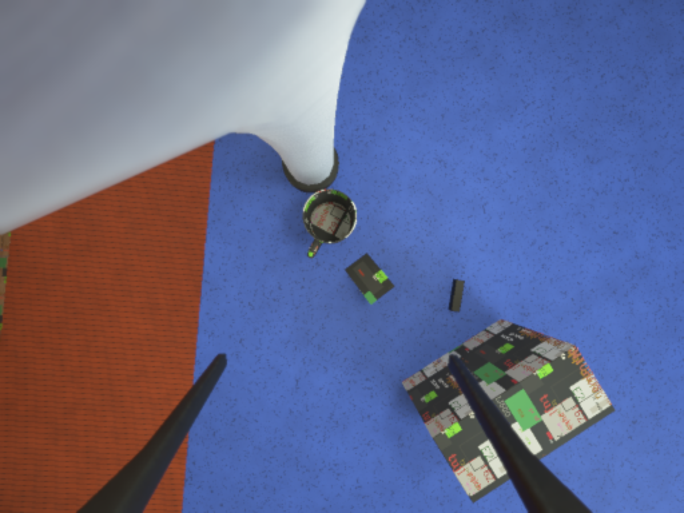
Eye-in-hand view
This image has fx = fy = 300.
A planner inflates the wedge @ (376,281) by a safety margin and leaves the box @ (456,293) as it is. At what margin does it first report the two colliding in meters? 0.100
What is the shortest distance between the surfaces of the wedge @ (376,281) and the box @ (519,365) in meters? 0.140
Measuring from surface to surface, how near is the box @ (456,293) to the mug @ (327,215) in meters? 0.187
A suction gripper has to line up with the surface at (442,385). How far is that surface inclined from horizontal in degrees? 90
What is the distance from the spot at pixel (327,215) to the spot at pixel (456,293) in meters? 0.240
